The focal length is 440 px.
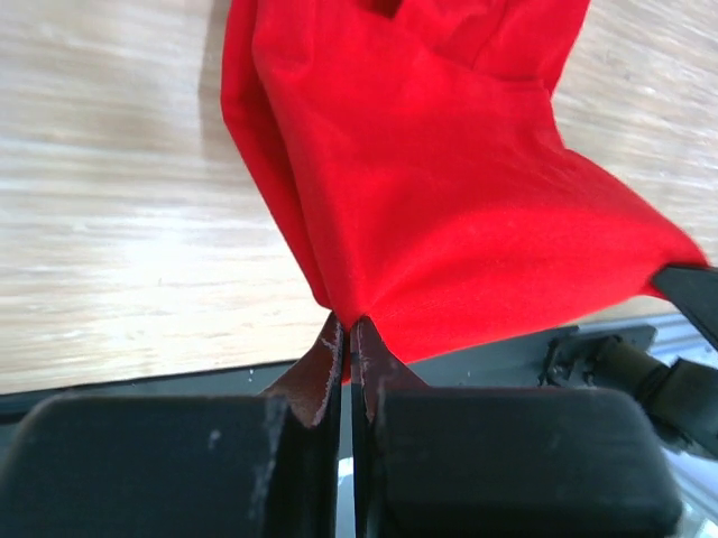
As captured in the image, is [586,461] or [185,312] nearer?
[586,461]

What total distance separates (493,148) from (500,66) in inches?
2.57

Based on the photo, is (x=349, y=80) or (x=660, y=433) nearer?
(x=349, y=80)

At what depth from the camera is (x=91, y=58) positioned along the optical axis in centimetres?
20.3

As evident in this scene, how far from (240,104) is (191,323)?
0.445ft

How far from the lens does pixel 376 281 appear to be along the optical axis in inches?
5.88

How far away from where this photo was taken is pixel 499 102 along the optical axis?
290 millimetres

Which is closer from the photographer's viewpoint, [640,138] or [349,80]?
[349,80]

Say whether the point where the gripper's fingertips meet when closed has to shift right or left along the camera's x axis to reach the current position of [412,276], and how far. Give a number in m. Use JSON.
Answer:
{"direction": "right", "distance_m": 0.023}

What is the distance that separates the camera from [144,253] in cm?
24.7

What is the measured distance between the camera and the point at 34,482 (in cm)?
2.9

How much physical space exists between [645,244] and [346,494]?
0.713ft

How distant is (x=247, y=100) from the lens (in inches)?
9.03

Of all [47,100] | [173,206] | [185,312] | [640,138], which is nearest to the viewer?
[47,100]

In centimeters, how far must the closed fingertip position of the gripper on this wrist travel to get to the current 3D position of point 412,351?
4.1

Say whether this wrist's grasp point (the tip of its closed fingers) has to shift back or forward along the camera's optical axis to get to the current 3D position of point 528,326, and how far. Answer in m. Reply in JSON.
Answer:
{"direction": "forward", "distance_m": 0.062}

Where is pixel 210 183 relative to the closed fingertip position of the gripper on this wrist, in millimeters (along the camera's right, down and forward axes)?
(-81, -68, 99)

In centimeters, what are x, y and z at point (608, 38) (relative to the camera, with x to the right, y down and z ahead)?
(19.7, -18.5, 34.6)

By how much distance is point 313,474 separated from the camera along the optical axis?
53mm

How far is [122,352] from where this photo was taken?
26.2 cm

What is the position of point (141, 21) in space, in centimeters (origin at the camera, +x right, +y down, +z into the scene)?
(-10.3, -11.8, 20.6)

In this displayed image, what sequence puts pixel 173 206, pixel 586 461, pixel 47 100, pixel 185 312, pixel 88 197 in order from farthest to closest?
pixel 185 312
pixel 173 206
pixel 88 197
pixel 47 100
pixel 586 461

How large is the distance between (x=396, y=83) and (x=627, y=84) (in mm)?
247

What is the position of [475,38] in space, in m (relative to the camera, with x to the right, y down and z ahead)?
(0.072, -0.145, 0.272)

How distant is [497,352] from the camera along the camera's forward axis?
0.43 metres

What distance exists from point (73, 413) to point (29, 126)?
0.748ft

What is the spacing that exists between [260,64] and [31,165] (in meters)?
0.12
